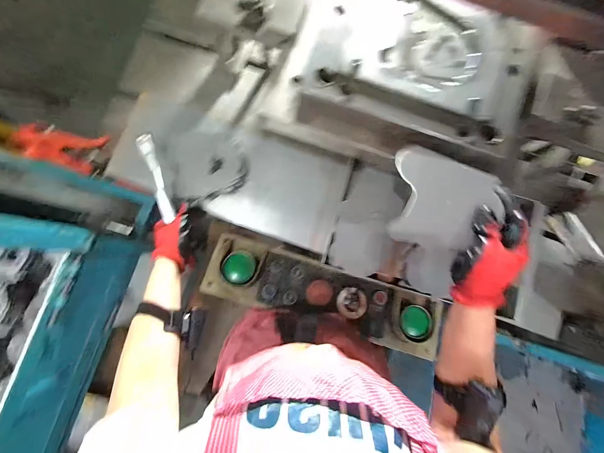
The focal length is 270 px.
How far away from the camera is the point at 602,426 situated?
3.335 ft

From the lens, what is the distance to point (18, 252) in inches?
25.90

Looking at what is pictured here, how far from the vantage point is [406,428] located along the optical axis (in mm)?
242

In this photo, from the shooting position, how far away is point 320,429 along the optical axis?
23.5 cm

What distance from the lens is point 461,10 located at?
1.374 ft

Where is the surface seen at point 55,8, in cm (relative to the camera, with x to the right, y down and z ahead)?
(-51.3, -45.4, 56.7)

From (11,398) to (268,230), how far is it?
1.906ft

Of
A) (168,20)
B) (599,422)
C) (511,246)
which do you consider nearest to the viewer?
(511,246)

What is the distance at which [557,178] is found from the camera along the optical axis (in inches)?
22.23

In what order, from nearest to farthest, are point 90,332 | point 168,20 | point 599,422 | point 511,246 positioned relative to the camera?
1. point 511,246
2. point 168,20
3. point 90,332
4. point 599,422

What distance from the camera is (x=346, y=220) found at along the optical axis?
52.9 centimetres

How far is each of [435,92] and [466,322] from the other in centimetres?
33.0

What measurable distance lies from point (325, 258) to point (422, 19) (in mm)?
415

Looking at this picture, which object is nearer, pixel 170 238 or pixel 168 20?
pixel 170 238

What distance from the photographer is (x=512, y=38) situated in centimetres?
41.5

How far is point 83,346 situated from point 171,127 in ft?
1.87

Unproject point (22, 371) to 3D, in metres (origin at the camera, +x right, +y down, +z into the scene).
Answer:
(-0.541, 0.281, 0.527)

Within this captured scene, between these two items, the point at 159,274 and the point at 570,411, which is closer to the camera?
the point at 159,274

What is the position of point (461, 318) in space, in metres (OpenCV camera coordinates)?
(0.212, 0.123, 0.364)

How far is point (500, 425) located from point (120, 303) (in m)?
1.45

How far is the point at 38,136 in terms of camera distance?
508mm

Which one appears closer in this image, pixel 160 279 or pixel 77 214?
pixel 160 279

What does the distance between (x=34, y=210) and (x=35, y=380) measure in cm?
82.8
